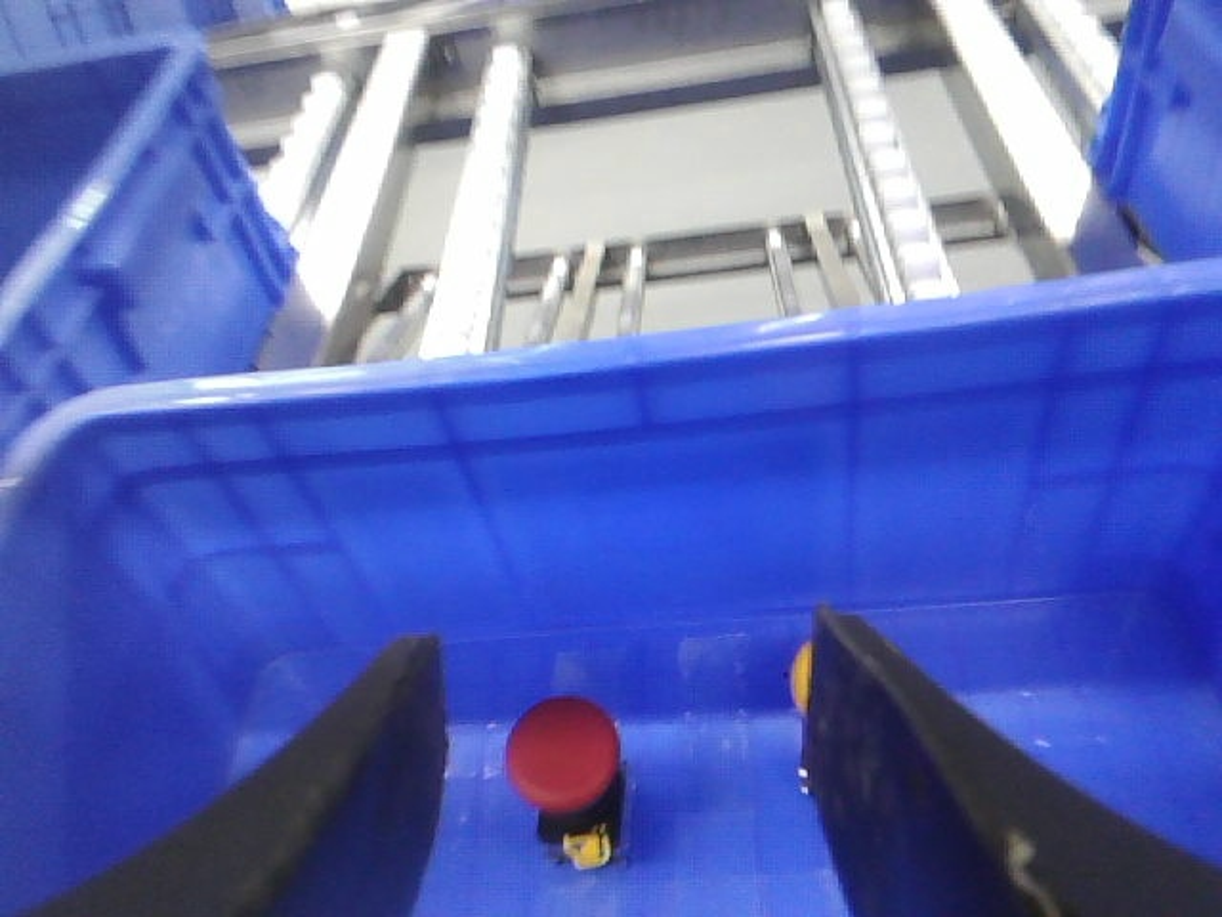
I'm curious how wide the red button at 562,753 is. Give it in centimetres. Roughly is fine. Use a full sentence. A grasp on the red button at 562,753 requires a jaw opening of about 4 centimeters.
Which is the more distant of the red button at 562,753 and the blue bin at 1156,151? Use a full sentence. Comparing how far the red button at 562,753 and the blue bin at 1156,151 are from the camera, the farther is the blue bin.
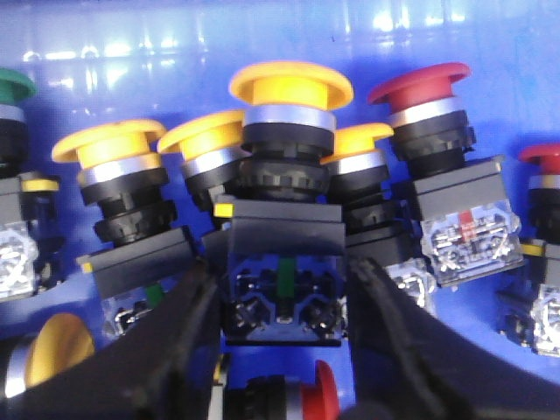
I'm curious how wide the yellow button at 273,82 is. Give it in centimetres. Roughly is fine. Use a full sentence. A grasp on the yellow button at 273,82 requires a jaw opening of about 1 centimeter.
